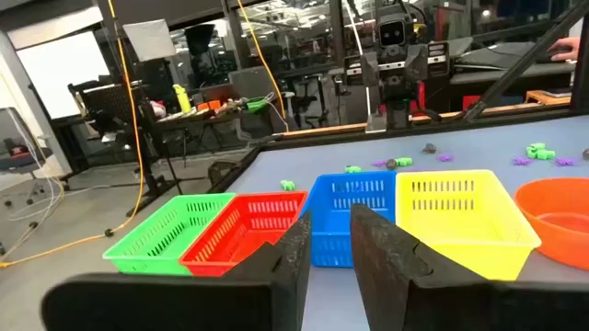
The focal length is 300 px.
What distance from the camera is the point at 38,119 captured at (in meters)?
3.61

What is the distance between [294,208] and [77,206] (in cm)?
355.1

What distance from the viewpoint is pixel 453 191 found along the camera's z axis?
383mm

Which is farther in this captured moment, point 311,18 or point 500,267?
point 311,18

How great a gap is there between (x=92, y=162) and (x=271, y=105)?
2.93 metres

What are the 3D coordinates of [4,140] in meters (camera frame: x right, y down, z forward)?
(-3.402, -0.330, 3.429)

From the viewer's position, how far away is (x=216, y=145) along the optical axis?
3799mm

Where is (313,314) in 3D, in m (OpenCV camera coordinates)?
(0.016, 0.142, 0.288)

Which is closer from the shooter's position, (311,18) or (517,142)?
(517,142)

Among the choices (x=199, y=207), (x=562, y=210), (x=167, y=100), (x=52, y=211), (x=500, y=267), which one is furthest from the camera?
(x=52, y=211)

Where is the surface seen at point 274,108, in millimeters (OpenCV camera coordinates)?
(-180, -478, 2388)

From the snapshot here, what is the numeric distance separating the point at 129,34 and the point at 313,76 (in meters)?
1.89

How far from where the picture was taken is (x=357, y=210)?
0.327ft

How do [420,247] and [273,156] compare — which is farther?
[273,156]

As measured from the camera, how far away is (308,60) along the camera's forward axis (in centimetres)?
328.2

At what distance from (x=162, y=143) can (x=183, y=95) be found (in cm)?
77.1

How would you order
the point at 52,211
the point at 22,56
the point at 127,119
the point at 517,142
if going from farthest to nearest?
1. the point at 22,56
2. the point at 52,211
3. the point at 127,119
4. the point at 517,142

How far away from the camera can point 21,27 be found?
3396mm

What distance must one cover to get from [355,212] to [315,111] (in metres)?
3.51

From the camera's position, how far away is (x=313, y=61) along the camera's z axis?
3.28 metres

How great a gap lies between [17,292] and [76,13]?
9.620 feet

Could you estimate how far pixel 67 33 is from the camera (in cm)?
333.8

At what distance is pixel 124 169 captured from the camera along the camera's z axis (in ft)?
12.26
